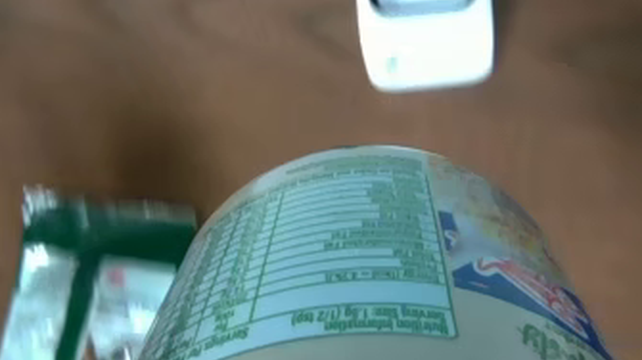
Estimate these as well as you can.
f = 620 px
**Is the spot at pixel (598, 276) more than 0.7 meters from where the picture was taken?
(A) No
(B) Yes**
(A)

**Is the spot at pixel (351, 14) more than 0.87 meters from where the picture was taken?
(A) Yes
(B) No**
(B)

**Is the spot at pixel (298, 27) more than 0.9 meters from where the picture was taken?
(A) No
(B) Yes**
(A)

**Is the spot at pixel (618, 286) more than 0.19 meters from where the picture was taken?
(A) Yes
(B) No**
(A)

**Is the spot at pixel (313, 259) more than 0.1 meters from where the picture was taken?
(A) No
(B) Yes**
(A)

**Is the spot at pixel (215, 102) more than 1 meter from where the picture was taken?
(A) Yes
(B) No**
(B)

